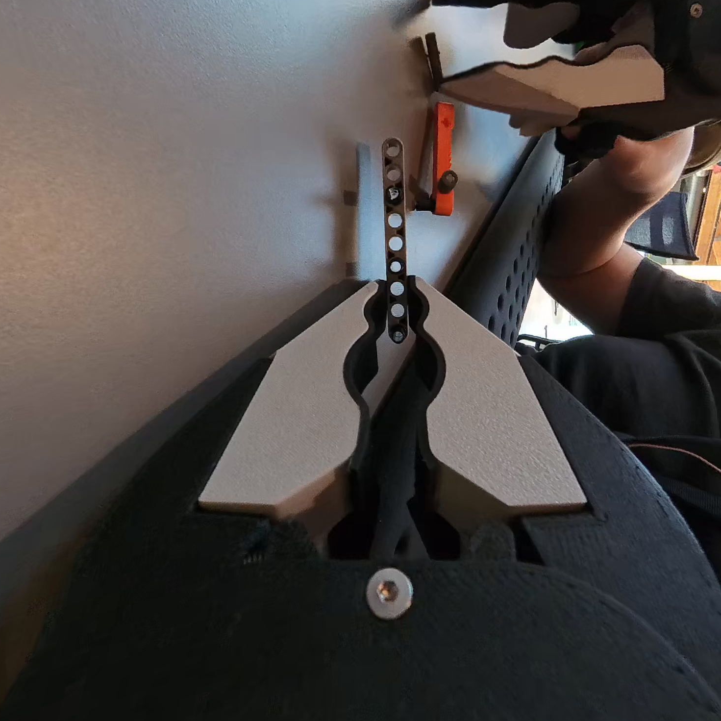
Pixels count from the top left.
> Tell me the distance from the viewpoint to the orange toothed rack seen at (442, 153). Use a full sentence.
The camera is separated from the orange toothed rack seen at (442, 153) by 168 millimeters.
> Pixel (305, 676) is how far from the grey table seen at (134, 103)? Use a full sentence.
The vector from the grey table seen at (134, 103) to pixel (305, 676) has a length of 95 millimeters.
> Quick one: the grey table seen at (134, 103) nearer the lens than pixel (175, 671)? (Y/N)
N
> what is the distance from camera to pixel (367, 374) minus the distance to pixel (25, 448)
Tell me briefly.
Depth-wise, pixel (367, 374) exceeds pixel (25, 448) by 37 millimeters.
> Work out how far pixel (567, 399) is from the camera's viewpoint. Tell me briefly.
In camera coordinates, pixel (567, 399) has a depth of 81 millimeters.
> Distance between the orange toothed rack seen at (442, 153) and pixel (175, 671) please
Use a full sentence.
Between the orange toothed rack seen at (442, 153) and pixel (175, 671), the distance is 184 millimeters.
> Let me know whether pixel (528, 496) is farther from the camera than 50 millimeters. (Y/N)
Y
